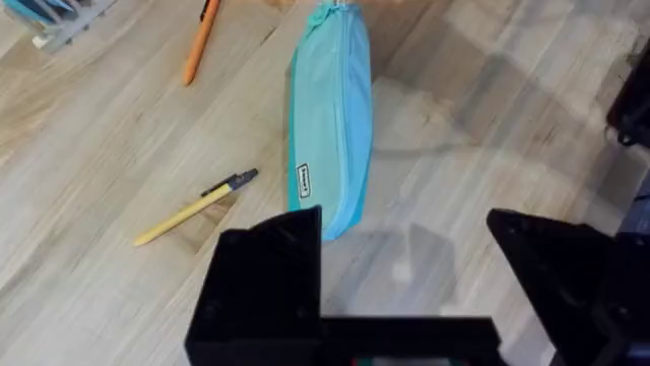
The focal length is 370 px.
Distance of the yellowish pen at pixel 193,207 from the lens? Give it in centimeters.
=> 38.6 cm
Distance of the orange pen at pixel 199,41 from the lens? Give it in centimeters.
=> 42.7 cm
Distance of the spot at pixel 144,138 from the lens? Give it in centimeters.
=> 40.9 cm
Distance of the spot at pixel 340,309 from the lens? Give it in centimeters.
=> 37.8 cm
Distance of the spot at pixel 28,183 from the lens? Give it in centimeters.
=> 39.5 cm
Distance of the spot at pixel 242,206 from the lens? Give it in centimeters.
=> 39.6 cm
